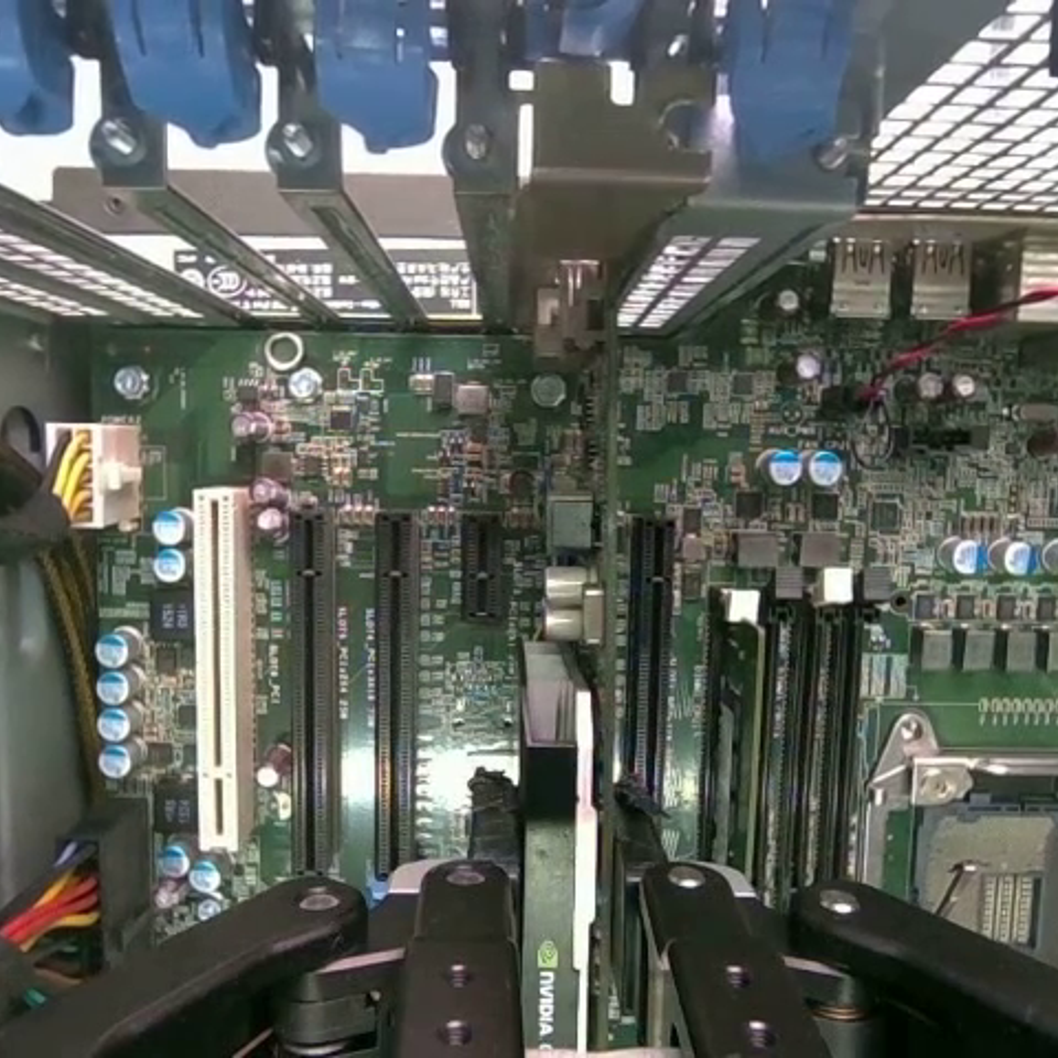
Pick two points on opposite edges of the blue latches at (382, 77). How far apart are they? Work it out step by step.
True span ≈ 1.2 cm
Edge pixels: (316, 77), (435, 77)
Span in pixels = 435 - 316 = 119 px
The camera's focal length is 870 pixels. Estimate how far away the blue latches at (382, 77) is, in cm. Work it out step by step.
Depth = focal length · true span / span in pixels = 870 · 1.2 / 119 = 8.8 cm
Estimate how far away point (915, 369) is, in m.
0.20
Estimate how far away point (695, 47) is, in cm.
9.1
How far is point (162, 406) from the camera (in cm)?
20.8
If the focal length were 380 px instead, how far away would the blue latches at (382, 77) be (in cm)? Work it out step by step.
Depth = focal length · true span / span in pixels = 380 · 1.2 / 119 = 3.8 cm
